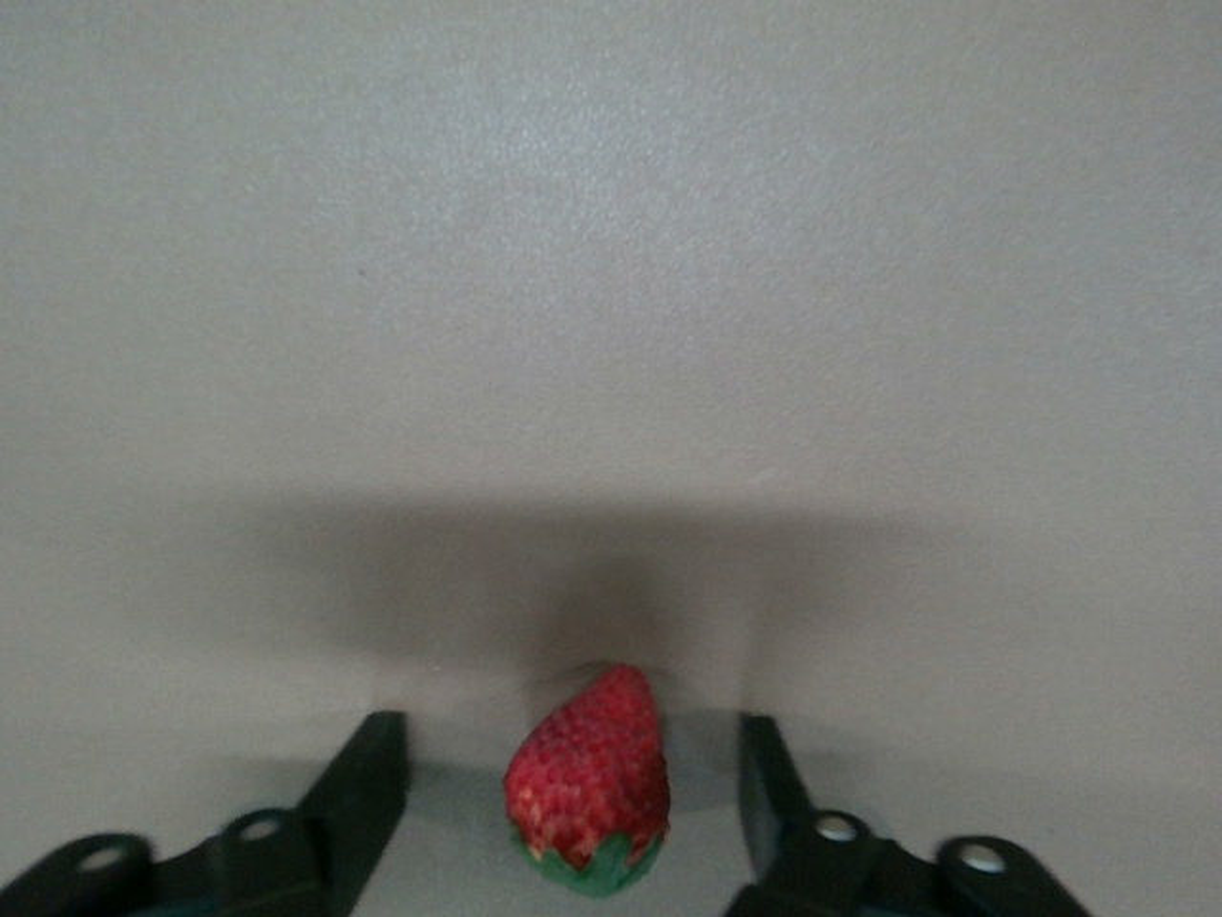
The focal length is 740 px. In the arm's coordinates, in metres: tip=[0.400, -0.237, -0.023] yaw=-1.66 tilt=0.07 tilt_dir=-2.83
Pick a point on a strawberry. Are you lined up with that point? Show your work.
Strawberry: pixel (587, 791)
Going straight down, the gripper lands at: (570, 746)
Gap right in the image ≈ 0.004 m
Gap up in the image ≈ 0.012 m (measured parallel to the ground, though from here the point appears below the landing spot)
Image right, in the arm's axes = (cos(yaw), sin(yaw)) = (cos(-1.66), sin(-1.66)) = (-0.089, -0.996)
Image up, in the arm's axes = (-sin(yaw), cos(yaw)) = (0.996, -0.089)
Move = gap right * image right + gap up * image up = 0.004 * (-0.089, -0.996) + 0.012 * (0.996, -0.089) = (0.012, -0.005) m
Target = tip + move = (0.400, -0.237) + (0.012, -0.005) = (0.412, -0.242) m
Length of the move = sqrt(0.012^2 + (-0.005)^2) = 0.013 m
Lined up (within 0.02 m)? 0.013 < 0.02, so yes
